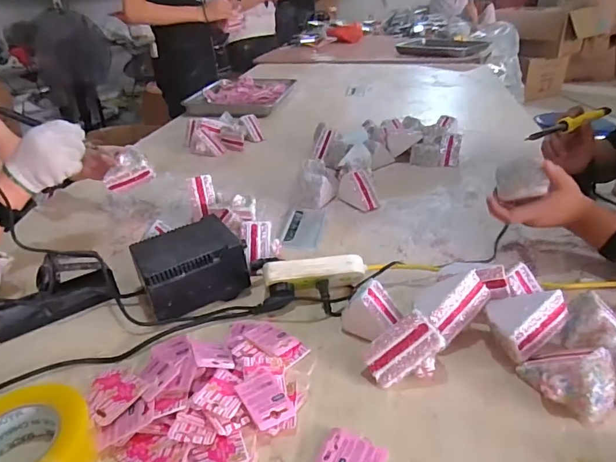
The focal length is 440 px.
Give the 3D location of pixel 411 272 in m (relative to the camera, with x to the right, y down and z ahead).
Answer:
(0.164, 0.066, 0.696)

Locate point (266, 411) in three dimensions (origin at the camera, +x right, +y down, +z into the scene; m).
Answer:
(-0.044, 0.190, 0.465)

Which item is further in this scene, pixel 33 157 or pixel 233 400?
pixel 33 157

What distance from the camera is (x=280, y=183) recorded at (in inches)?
41.64

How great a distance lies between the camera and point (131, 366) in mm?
538

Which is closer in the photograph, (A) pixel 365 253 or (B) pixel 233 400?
(B) pixel 233 400

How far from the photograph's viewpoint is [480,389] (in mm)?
512

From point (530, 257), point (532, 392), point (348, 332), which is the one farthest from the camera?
point (530, 257)

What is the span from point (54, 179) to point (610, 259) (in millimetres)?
897

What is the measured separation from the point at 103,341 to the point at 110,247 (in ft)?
0.85

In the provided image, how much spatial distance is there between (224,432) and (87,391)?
188 mm

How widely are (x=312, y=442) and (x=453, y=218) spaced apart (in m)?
0.58

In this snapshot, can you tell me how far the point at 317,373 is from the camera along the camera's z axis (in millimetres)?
529

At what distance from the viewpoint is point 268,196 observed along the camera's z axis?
98.8 cm

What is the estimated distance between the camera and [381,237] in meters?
0.82

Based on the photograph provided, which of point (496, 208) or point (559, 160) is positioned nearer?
point (496, 208)

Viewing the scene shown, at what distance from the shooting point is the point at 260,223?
73.3 centimetres

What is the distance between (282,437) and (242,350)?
0.406 feet

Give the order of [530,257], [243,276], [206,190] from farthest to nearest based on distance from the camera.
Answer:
[206,190] → [530,257] → [243,276]

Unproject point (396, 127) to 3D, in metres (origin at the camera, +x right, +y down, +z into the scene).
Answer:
(0.258, -0.302, 1.283)

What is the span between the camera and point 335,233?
844mm

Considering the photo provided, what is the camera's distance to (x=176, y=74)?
1.85 m

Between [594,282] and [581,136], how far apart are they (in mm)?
340
